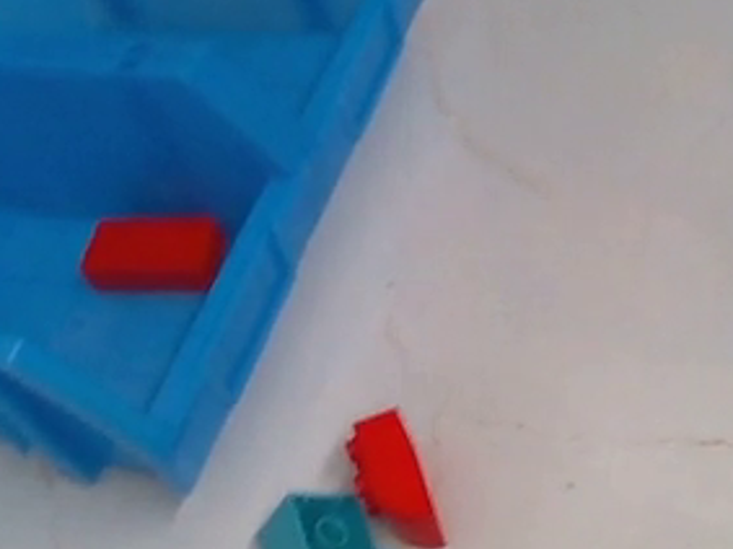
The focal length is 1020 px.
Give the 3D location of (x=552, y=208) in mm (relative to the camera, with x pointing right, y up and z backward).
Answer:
(88, 31, -475)

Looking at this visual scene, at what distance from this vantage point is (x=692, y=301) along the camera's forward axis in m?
0.43

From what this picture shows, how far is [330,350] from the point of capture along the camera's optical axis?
0.46 metres

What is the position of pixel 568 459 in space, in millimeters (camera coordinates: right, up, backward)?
(79, -72, -396)

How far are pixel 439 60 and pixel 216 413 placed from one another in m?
0.25

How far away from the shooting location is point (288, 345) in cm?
46.4

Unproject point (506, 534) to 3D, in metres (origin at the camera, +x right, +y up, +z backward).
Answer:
(0.053, -0.099, -0.384)

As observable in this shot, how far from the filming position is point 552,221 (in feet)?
1.54

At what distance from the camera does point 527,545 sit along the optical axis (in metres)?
0.38

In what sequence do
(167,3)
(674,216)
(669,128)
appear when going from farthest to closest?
(167,3)
(669,128)
(674,216)

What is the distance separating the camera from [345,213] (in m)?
0.51

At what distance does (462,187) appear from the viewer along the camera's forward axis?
0.50 meters

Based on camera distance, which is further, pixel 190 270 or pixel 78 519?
pixel 190 270

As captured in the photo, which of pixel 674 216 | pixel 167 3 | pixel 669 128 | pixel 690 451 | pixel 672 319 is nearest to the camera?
pixel 690 451

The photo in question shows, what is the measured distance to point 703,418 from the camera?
39.2 cm

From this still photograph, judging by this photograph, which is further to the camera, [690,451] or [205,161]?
[205,161]

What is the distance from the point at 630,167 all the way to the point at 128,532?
0.917 ft

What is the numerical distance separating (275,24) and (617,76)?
8.01 inches

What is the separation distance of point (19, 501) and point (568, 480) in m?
0.24

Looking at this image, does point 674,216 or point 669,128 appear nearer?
point 674,216

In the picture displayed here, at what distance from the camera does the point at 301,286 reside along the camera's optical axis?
48.4 centimetres

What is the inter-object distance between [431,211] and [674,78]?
5.56 inches

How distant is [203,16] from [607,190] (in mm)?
278
